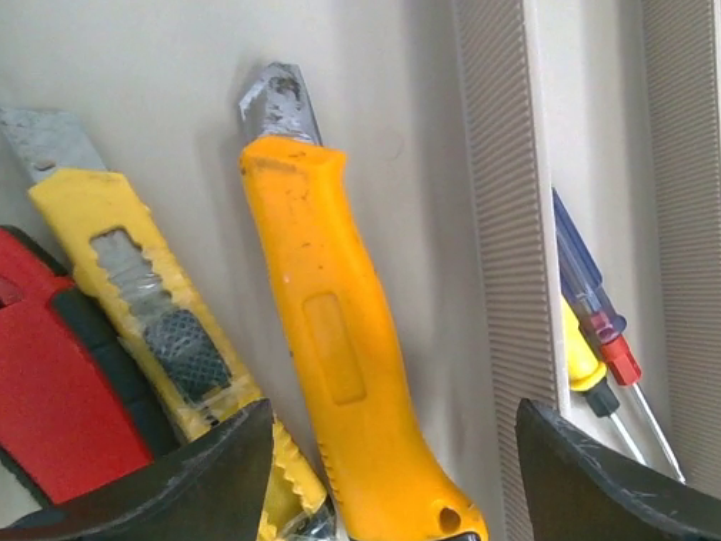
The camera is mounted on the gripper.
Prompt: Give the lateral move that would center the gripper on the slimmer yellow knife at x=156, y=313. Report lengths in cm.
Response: Maybe 6.1 cm left.

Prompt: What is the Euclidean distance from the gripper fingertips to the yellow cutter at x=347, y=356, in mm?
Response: The fingertips are 18 mm from the yellow cutter at x=347, y=356.

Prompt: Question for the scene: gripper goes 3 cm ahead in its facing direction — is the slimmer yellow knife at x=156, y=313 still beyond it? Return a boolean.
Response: false

